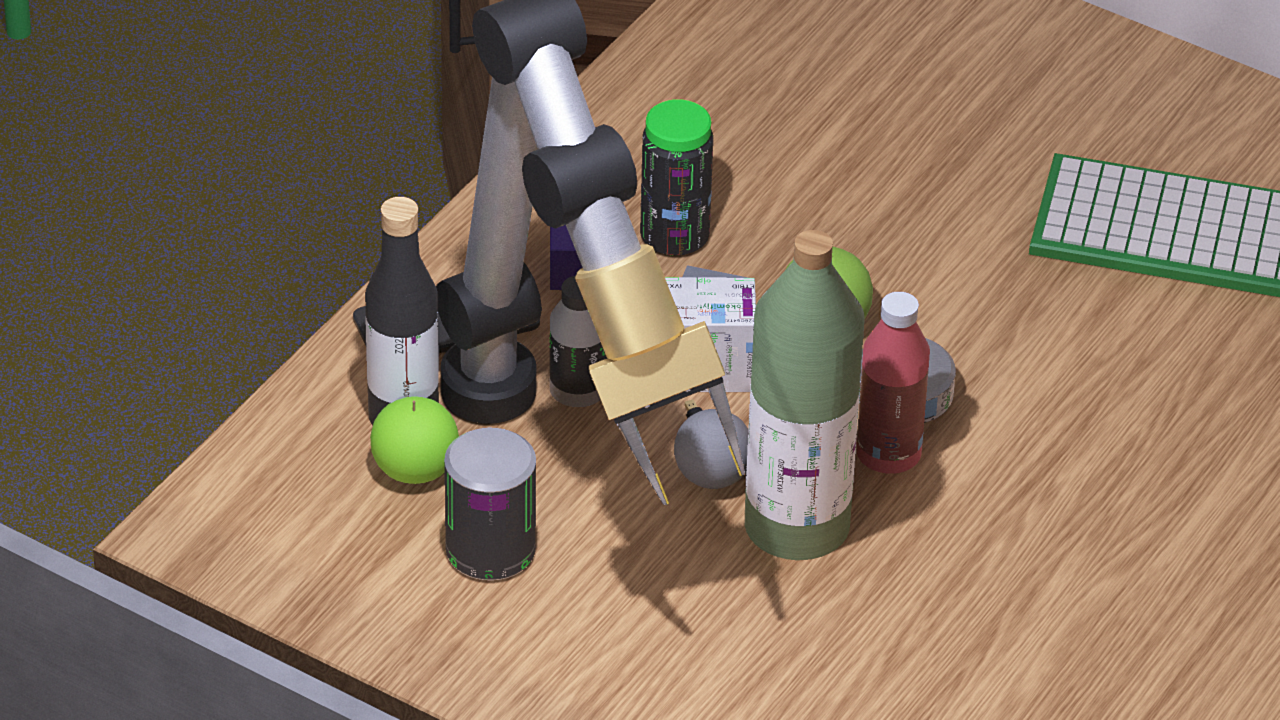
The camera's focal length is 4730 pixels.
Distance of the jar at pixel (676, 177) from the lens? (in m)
4.10 m
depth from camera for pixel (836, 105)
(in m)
4.33 m
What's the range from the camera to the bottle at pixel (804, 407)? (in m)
3.78 m
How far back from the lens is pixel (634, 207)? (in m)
4.22 m
